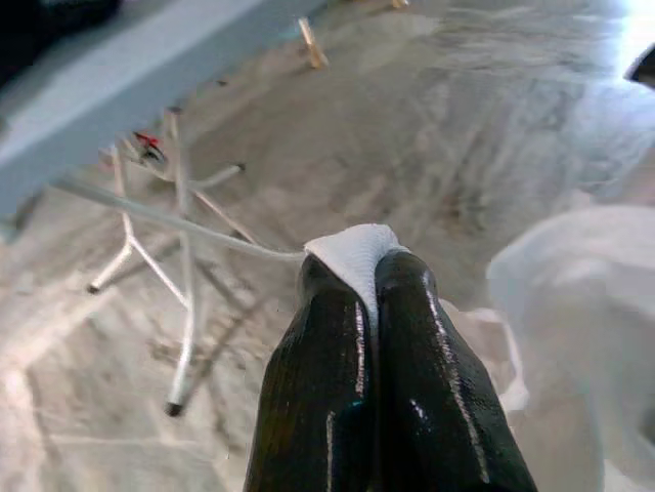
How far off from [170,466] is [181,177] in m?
0.60

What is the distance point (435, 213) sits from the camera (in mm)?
1113

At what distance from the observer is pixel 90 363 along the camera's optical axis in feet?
3.42

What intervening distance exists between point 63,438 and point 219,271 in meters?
0.51

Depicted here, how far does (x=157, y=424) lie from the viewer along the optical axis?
92.1 centimetres

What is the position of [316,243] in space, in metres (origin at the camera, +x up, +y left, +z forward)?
(0.000, 0.003, 0.089)

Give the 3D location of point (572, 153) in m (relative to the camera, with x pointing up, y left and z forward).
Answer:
(0.257, -0.679, 1.152)

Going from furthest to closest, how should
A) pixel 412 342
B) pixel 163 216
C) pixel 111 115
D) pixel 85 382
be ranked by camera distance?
pixel 85 382, pixel 163 216, pixel 111 115, pixel 412 342

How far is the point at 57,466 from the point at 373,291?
1134 mm

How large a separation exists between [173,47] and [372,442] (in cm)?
47.7

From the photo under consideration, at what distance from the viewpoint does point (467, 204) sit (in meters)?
1.11

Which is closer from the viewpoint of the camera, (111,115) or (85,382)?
(111,115)

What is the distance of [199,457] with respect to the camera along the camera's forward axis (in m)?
0.87

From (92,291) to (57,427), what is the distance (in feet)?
1.19

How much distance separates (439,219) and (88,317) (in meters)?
0.98

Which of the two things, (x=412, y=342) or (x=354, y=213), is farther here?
(x=354, y=213)

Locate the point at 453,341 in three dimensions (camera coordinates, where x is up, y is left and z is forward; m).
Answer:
(-0.015, -0.019, 0.063)

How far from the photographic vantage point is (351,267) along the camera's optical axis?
3.15 inches

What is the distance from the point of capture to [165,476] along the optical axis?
859mm

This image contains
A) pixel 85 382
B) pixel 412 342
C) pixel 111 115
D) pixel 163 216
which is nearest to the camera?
pixel 412 342

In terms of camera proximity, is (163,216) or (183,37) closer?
(183,37)

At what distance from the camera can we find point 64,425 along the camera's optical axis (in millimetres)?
961

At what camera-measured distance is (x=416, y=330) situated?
0.212 feet
